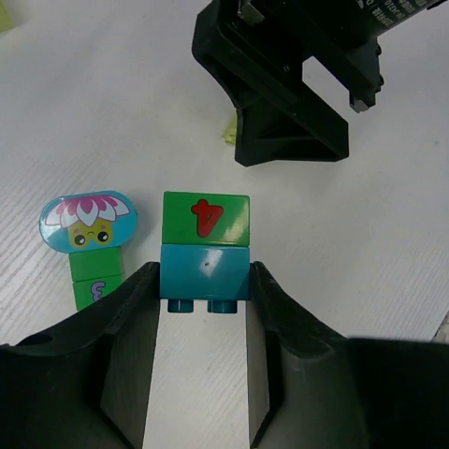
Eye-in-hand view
Operator: In the frame, is the green lego at (195, 219) to the right or to the left of the glossy green brick at (90, 290)?
Robot: right
Operator: On screen, relative to the green lego at (195, 219), is the glossy green brick at (90, 290) up or down?
Robot: down
Operator: In camera depth, does carrying the green lego at (195, 219) to the glossy green brick at (90, 290) take it farther from the lens or closer to the lens?
Robot: farther
Operator: Is the green lego at (195, 219) broader than 2 inches?
Robot: no
